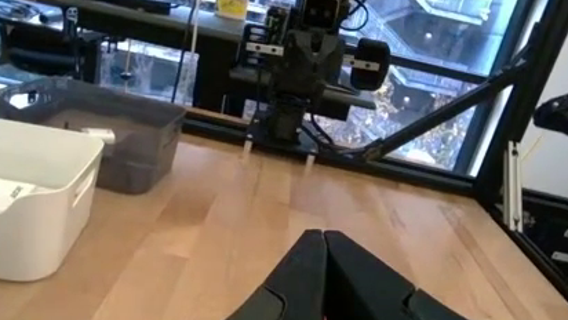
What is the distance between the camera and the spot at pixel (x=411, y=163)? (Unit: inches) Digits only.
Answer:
32.3
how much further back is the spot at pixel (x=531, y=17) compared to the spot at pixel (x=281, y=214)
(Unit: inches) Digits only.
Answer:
115.1
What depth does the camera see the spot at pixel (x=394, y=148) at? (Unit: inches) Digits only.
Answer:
29.9
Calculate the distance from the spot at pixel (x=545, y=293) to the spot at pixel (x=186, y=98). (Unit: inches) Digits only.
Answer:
34.8
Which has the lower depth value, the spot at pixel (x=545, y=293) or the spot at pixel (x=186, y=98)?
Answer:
spot at pixel (x=545, y=293)
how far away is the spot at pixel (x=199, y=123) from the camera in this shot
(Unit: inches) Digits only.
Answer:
30.4
